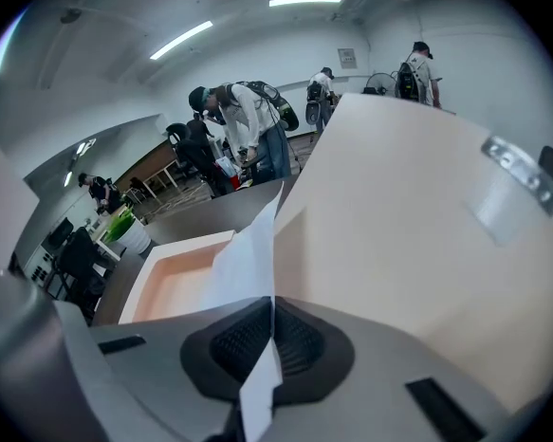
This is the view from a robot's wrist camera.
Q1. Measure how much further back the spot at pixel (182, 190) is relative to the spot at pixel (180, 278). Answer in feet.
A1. about 10.2 feet

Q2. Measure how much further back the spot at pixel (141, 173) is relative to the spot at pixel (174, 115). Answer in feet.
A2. about 2.8 feet

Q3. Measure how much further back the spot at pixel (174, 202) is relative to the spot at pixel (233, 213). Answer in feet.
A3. about 8.4 feet

